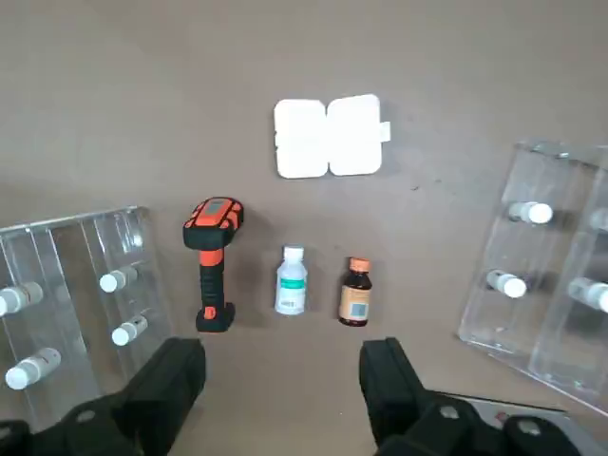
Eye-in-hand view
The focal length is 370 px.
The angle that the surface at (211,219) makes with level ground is 70°.
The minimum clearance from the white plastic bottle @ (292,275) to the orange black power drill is 0.06 m.
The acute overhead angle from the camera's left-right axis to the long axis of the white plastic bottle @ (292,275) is 85°.
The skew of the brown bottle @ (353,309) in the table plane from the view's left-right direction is 85°.
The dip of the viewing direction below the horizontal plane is 82°.
